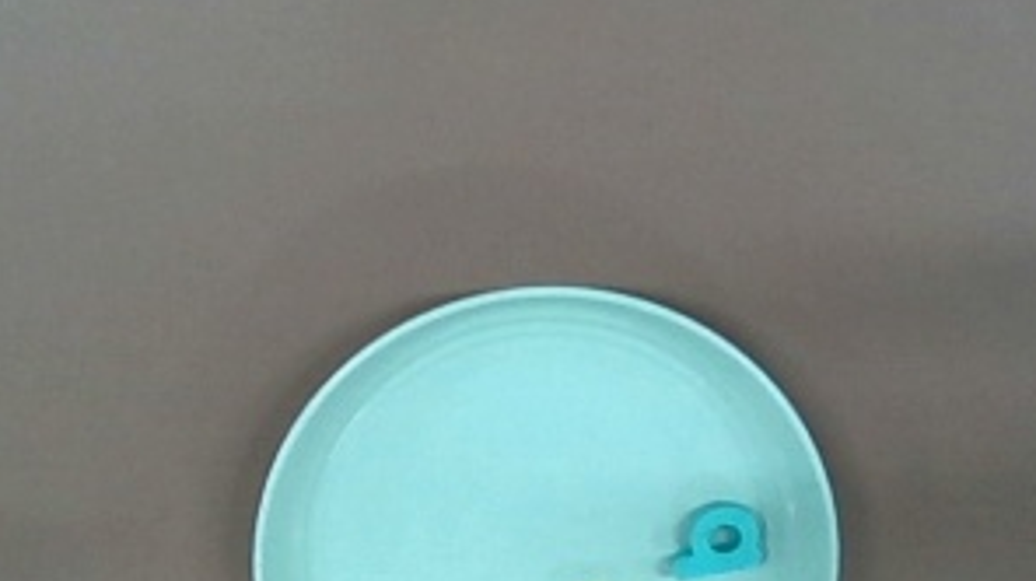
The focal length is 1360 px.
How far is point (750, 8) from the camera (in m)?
0.438
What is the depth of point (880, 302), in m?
0.463
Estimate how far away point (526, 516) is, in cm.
47.6
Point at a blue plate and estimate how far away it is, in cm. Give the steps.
Pixel: (516, 456)
Endpoints: (257, 560), (838, 560)
Span in pixels = 838 − 257 = 581 px
Actual span ≈ 19.7 cm
Distance from the camera = focal length × actual span ÷ span in pixels = 1360 × 19.7 ÷ 581 = 46.1 cm
